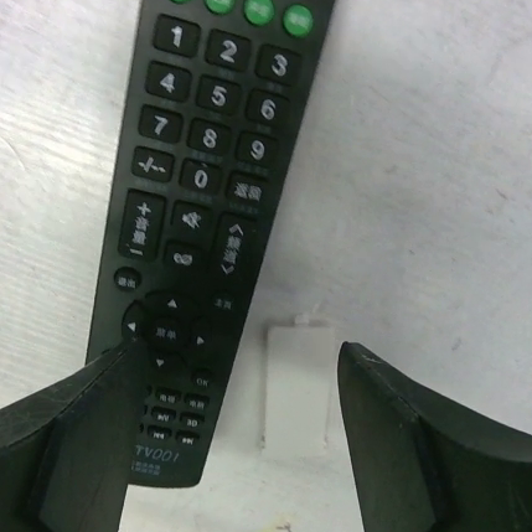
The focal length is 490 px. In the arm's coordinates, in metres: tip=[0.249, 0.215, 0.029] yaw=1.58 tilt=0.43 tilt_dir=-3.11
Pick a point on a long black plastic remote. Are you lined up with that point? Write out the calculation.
Long black plastic remote: at (223, 62)
Going straight down, the gripper lands at: (241, 343)
Error right in the picture ≈ -0.005 m
Error up in the picture ≈ 0.080 m
Picture right, in the arm's axes = (cos(yaw), sin(yaw)) = (cos(1.58), sin(1.58)) = (-0.009, 1.000)
Picture up, in the arm's axes = (-sin(yaw), cos(yaw)) = (-1.000, -0.009)
Move = error right × picture right + error up × picture up = -0.005 × (-0.009, 1.000) + 0.080 × (-1.000, -0.009) = (-0.080, -0.006) m
Goal = tip + move = (0.249, 0.215) + (-0.080, -0.006) = (0.169, 0.209) m
Length of the move = √((-0.080)² + (-0.006)²) = 0.080 m
Lined up (within 0.02 m)? 0.080 ≥ 0.02, so no
